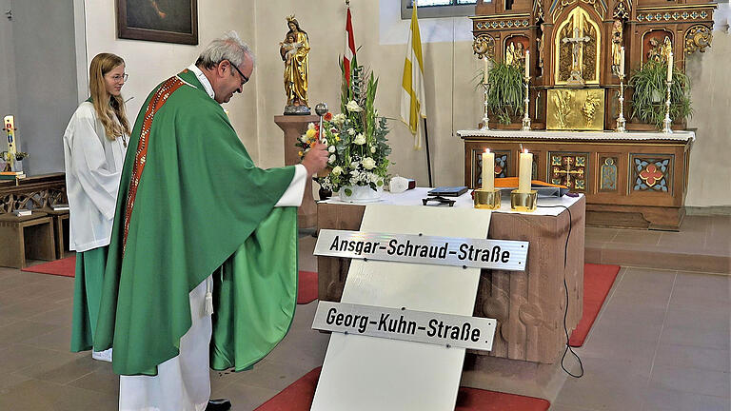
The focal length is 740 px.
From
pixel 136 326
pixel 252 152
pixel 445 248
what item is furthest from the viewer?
pixel 252 152

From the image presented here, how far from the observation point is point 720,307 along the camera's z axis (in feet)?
17.4

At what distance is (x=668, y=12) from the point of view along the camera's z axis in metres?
7.89

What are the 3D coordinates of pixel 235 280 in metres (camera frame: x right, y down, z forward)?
(-0.59, 0.34, 3.38)

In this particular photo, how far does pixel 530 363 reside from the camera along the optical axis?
4059 millimetres

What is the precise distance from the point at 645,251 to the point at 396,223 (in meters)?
3.53

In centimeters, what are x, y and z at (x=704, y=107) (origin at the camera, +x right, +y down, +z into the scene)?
(389, -112, 853)

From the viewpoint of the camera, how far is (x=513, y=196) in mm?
3879

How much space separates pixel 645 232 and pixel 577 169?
3.15 ft

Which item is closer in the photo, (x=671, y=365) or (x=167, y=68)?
(x=671, y=365)

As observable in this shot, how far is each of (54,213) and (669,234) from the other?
6148mm

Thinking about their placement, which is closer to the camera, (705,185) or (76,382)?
(76,382)

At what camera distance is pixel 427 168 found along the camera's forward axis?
10.0 m

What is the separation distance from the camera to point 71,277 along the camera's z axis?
6.66 m

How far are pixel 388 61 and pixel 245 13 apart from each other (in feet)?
7.69

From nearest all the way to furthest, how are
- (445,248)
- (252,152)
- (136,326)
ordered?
1. (136,326)
2. (445,248)
3. (252,152)

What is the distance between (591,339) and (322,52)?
270 inches

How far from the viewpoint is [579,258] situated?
451 cm

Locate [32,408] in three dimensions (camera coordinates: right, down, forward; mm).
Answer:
(-1687, 1031, 3775)

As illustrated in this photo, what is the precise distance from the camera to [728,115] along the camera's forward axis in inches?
332

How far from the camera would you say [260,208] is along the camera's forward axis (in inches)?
130

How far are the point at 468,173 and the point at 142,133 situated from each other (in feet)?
18.2
